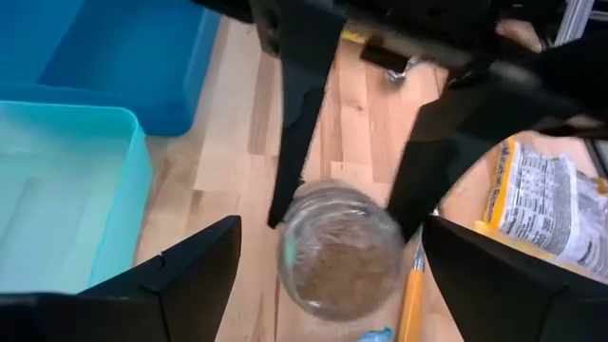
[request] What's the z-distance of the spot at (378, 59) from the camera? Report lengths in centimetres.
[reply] 13.5
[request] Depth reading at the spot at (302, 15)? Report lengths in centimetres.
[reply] 8.9
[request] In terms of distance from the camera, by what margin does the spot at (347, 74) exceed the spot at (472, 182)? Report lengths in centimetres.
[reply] 5.1
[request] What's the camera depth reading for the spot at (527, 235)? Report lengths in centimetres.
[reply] 27.4
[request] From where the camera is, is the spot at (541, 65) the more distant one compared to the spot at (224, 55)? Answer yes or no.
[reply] No
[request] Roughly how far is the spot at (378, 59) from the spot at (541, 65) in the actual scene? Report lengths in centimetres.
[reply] 6.0
